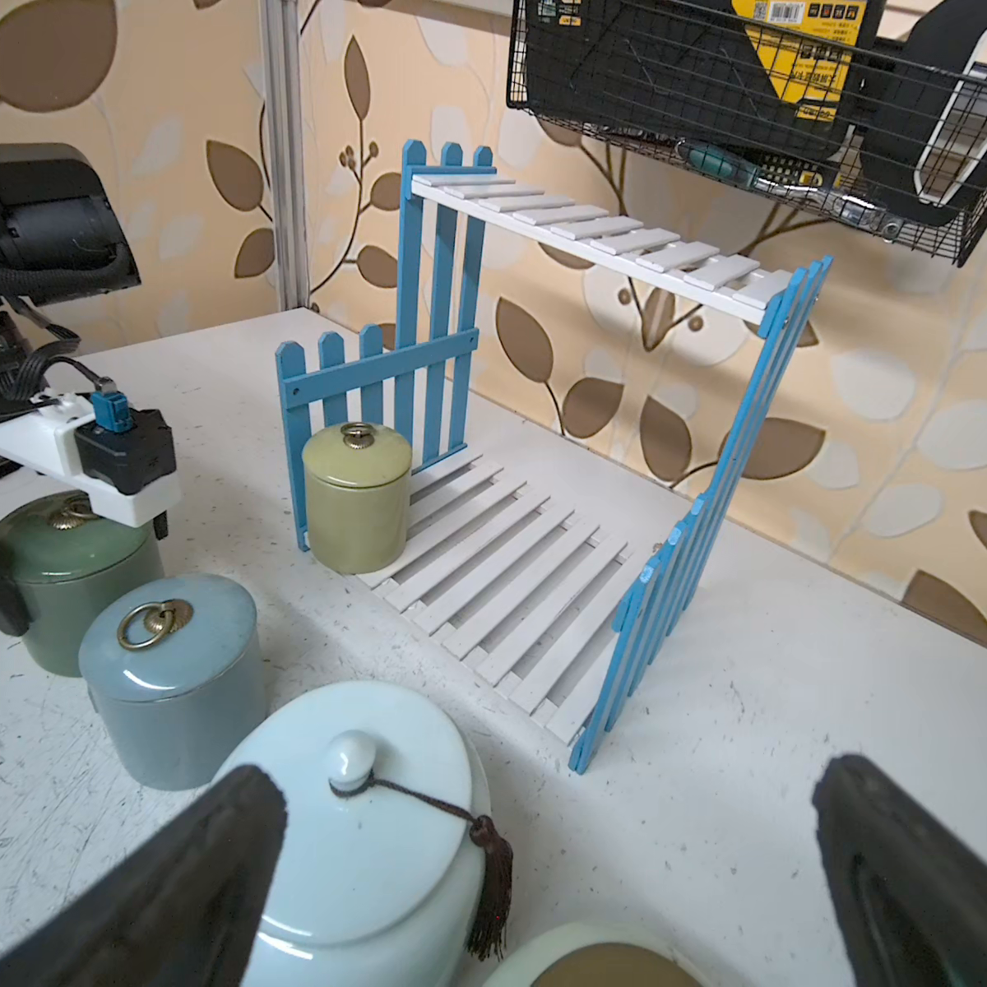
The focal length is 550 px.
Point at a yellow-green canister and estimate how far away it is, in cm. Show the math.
Position in the image: (354, 457)
Opposite edges: (357, 423), (357, 572)
Size in the image = 572 − 423 = 149 px
Real size ≈ 11.0 cm
Distance = focal length × real size ÷ size in the image = 550 × 11.0 ÷ 149 = 40.6 cm
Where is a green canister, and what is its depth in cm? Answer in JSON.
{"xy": [75, 560], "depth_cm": 32.2}
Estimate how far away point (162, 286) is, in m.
0.768
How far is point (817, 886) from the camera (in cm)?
34.3
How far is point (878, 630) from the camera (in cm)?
54.1
